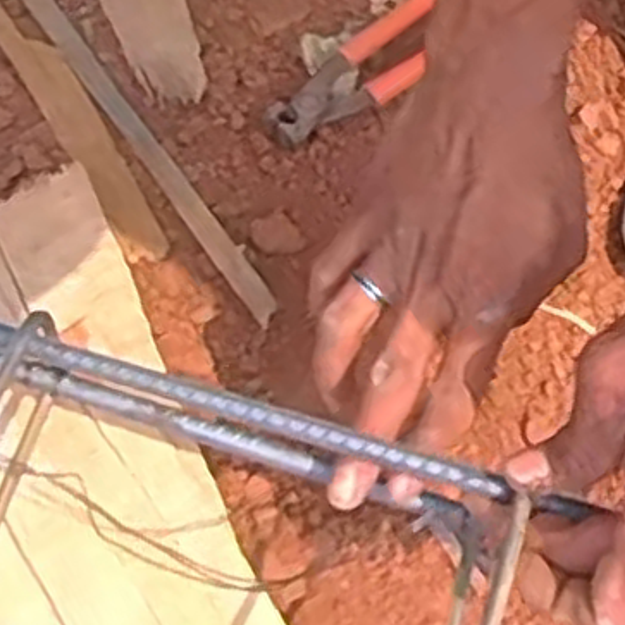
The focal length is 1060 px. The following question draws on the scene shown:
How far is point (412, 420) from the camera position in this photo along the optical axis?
0.433 m

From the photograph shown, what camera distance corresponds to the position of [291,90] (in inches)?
25.94

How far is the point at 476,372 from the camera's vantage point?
0.435 meters

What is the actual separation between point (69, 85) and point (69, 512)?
259 millimetres

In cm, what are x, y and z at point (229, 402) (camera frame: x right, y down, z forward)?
(-3.2, 3.3, 41.4)

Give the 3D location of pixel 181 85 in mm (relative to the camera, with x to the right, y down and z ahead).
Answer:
(-80, -139, 634)

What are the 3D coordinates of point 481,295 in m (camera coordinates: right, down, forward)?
(0.067, -0.008, 0.429)

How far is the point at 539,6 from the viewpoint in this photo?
0.390 meters

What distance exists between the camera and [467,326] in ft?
1.424

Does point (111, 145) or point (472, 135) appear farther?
point (111, 145)

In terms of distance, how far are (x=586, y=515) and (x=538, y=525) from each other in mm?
17

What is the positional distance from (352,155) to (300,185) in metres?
0.044

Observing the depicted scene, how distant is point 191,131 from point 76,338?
157 mm

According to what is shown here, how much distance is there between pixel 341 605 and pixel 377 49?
0.328m

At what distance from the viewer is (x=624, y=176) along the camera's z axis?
0.715m

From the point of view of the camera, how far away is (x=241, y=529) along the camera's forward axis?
55.6 cm

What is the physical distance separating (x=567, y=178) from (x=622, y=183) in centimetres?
31.6

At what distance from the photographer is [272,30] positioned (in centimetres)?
67.0

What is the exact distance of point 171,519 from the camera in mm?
534
